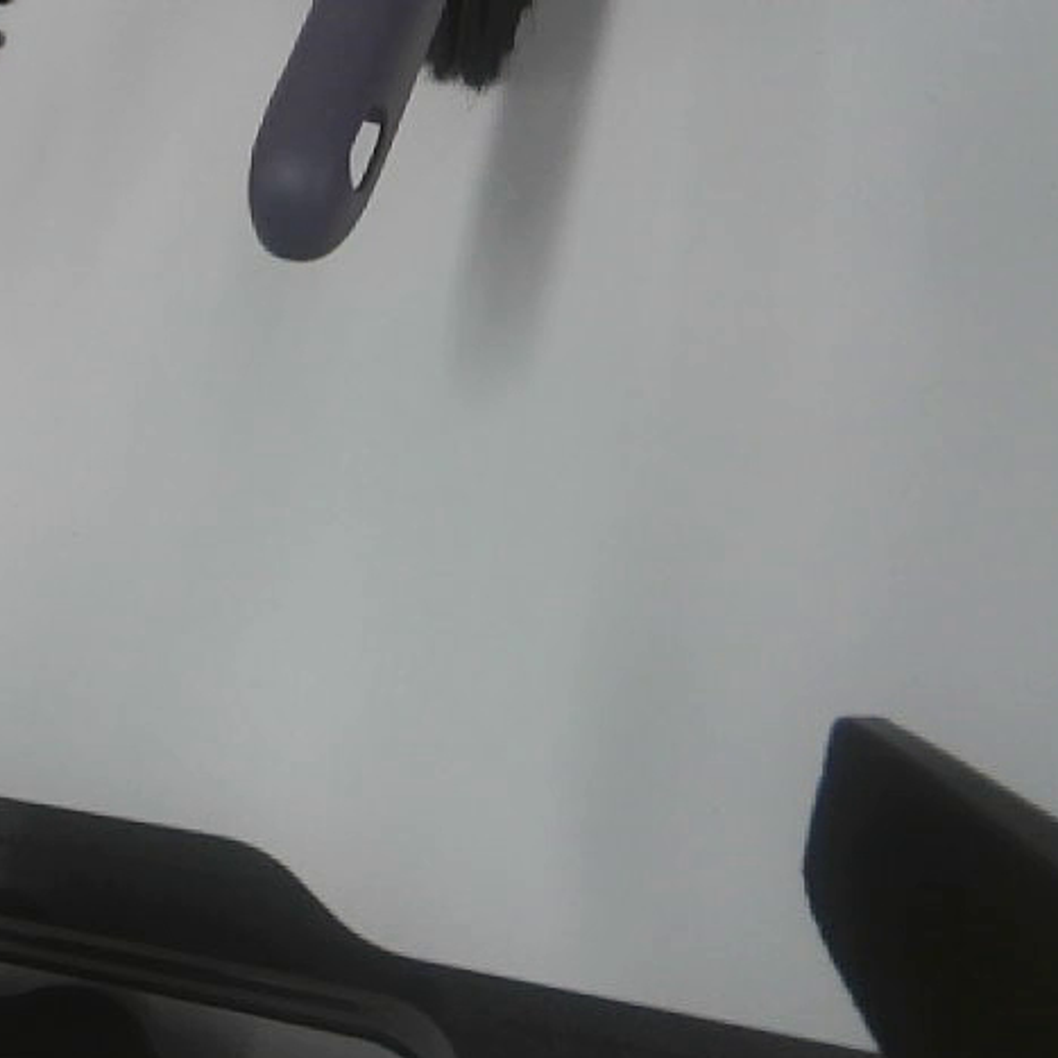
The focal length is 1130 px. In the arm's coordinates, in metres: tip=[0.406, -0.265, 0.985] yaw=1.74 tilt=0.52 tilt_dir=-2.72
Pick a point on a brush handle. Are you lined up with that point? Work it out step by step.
Brush handle: pixel (329, 139)
Going straight down, the gripper lands at: (452, 703)
Gap right in the image ≈ -0.024 m
Gap up in the image ≈ 0.134 m
Image right, in the arm's axes = (cos(yaw), sin(yaw)) = (cos(1.74), sin(1.74)) = (-0.168, 0.986)
Image up, in the arm's axes = (-sin(yaw), cos(yaw)) = (-0.986, -0.168)
Move = gap right · image right + gap up · image up = -0.024 · (-0.168, 0.986) + 0.134 · (-0.986, -0.168) = (-0.128, -0.046) m
Target = tip + move = (0.406, -0.265) + (-0.128, -0.046) = (0.278, -0.311) m
Length of the move = √((-0.128)² + (-0.046)²) = 0.136 m
Lined up (within 0.02 m)? 0.136 ≥ 0.02, so no
